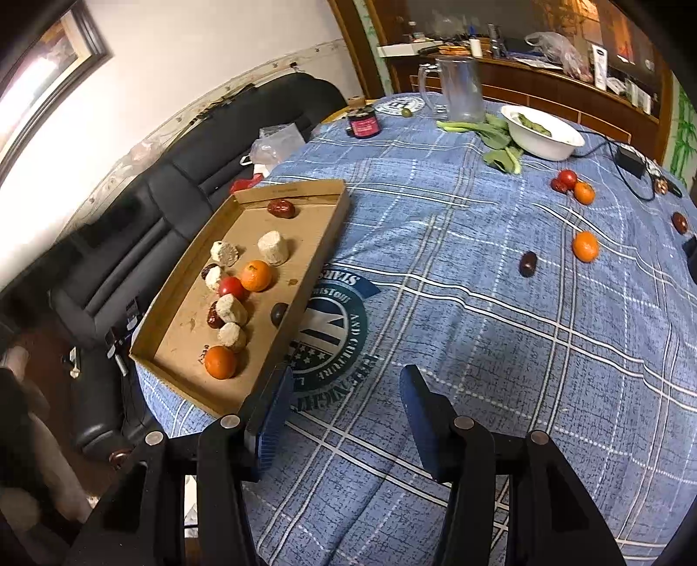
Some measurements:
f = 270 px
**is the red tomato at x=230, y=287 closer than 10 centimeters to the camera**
Nope.

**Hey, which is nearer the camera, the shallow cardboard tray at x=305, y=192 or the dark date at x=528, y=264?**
dark date

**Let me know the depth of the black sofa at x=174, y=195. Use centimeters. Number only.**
90.5

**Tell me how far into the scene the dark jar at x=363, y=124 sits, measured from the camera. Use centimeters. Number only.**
43.7

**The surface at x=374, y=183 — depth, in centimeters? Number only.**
35.9

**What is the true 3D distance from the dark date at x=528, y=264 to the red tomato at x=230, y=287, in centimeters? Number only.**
30.7

